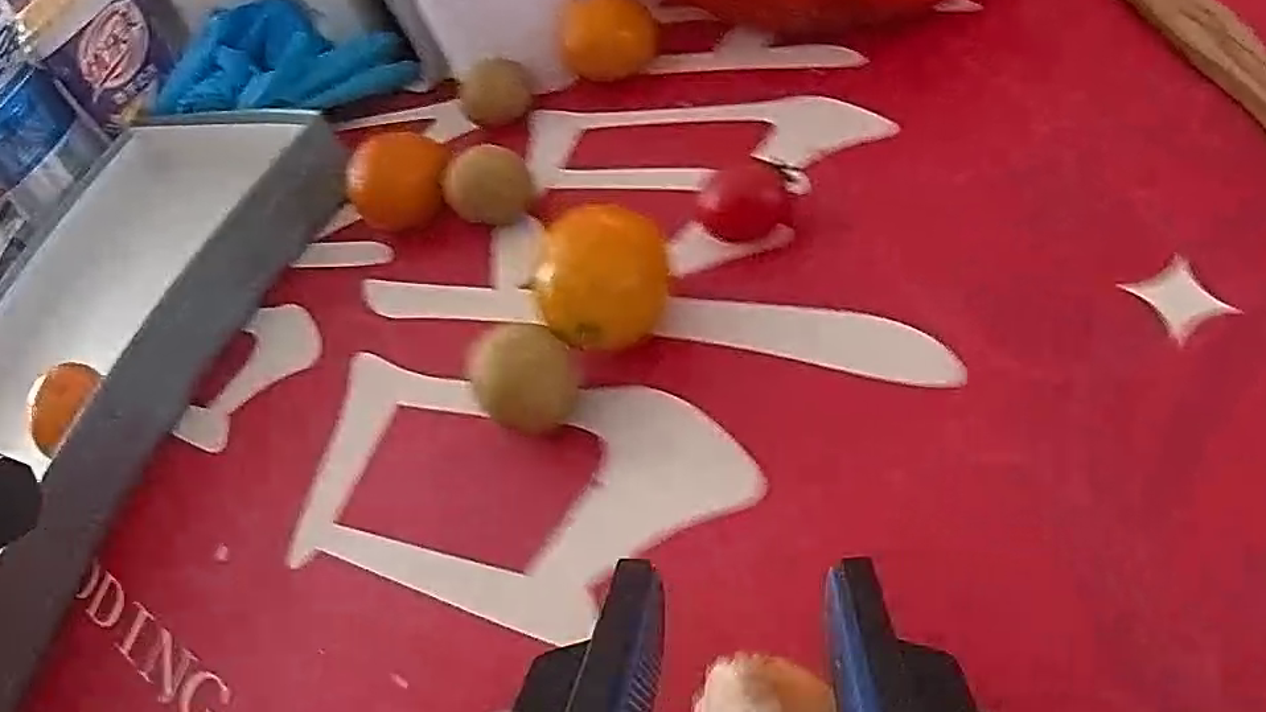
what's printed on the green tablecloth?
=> it's red, with big white characters
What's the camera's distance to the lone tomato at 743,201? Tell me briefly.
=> 20.0 cm.
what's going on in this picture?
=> a gripper hovers over a red surface with white lettering, where oranges, brownish round fruits and a tomato are scattered near a grey tray and some other items.
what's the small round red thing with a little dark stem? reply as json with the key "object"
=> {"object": "tomato"}
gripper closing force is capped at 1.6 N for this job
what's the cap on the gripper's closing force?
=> the closing force is capped at 1.6 N.
